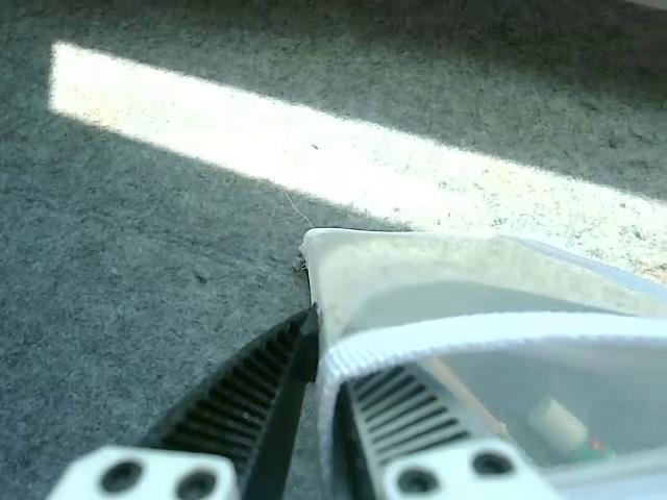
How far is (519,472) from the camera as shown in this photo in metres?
0.07

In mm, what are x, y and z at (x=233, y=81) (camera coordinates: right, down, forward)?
(-71, -121, 341)

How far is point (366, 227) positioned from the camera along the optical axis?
0.30m

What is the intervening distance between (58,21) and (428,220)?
1.039 feet

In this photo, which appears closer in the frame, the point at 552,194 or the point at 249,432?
the point at 249,432

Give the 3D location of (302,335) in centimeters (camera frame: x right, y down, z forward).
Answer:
(-0.8, 2.3, 12.5)

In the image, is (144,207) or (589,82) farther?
(589,82)

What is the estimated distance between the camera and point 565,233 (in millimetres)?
303

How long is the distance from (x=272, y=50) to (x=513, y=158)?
191 mm

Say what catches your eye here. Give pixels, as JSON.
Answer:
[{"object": "clear pouch", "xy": [447, 280]}]

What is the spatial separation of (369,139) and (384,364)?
0.25 metres

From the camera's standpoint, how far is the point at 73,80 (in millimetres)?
339

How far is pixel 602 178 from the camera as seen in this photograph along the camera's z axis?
1.044 feet

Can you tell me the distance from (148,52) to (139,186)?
0.11m

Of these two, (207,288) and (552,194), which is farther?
(552,194)

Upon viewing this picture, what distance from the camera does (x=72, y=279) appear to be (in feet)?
0.94

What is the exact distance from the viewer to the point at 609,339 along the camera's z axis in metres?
0.11

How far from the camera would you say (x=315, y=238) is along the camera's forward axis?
11.39 inches
